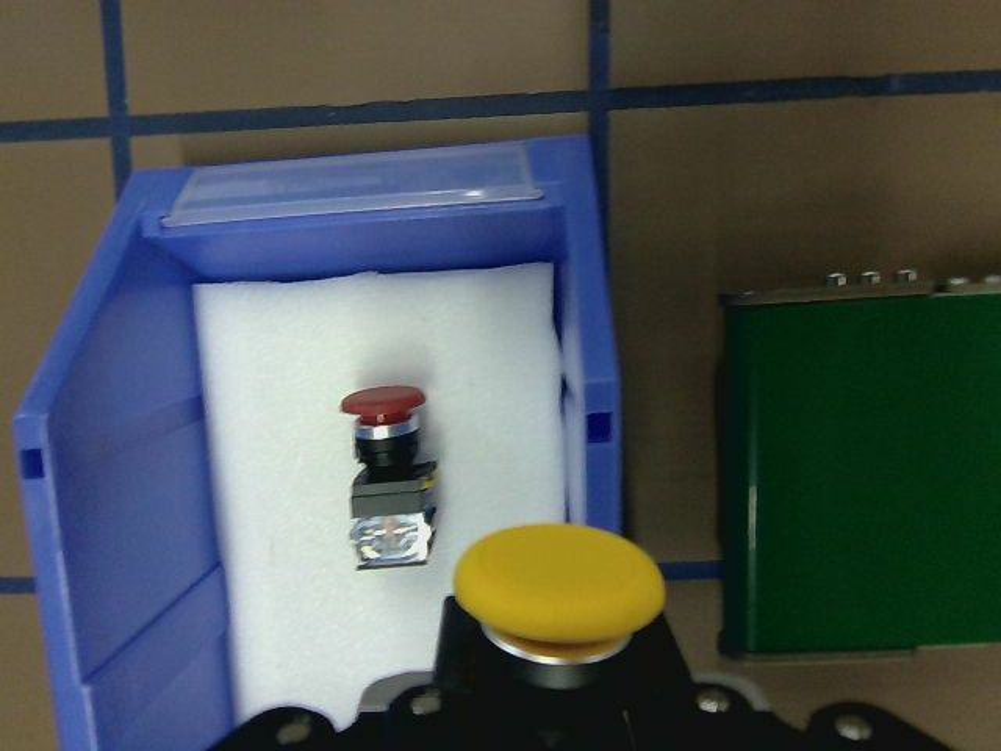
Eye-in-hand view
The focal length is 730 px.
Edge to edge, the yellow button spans 39 mm.
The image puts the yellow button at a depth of 133 mm.
